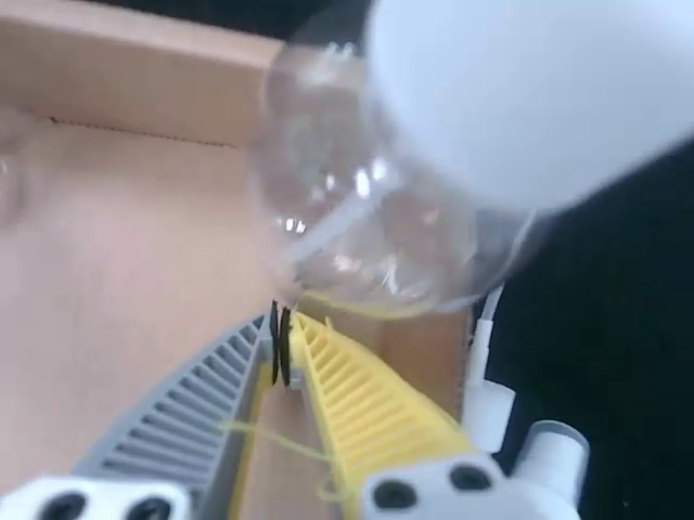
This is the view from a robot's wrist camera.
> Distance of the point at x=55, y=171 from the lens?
17.0 cm
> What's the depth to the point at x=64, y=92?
14.5 cm
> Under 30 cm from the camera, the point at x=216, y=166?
yes
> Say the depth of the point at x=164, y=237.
17.1 cm
